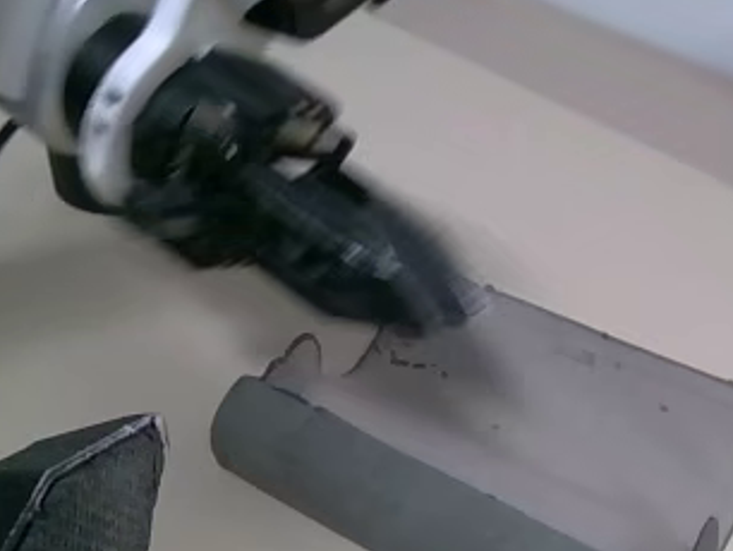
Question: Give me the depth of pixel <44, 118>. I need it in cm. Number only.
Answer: 31.7

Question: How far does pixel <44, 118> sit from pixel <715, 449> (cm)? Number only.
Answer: 25.2

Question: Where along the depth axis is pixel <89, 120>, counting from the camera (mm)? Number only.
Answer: 297

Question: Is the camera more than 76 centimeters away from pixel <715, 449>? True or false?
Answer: false

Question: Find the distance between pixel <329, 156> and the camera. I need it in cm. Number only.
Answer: 30.2

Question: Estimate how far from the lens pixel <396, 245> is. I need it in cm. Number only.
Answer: 27.7

